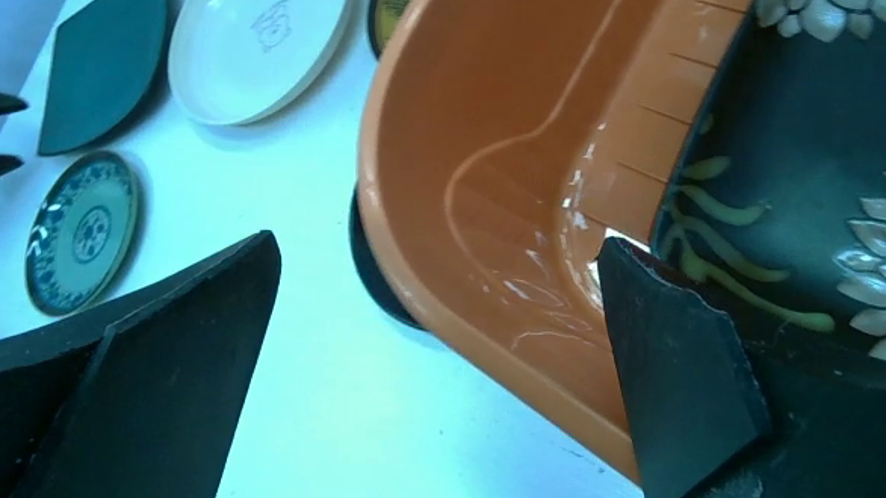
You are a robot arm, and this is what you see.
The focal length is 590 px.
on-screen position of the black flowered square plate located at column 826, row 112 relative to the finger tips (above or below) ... above
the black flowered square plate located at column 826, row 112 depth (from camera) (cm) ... 22.8
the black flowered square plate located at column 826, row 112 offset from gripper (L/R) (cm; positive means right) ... +14.7
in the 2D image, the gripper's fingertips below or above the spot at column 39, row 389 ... above
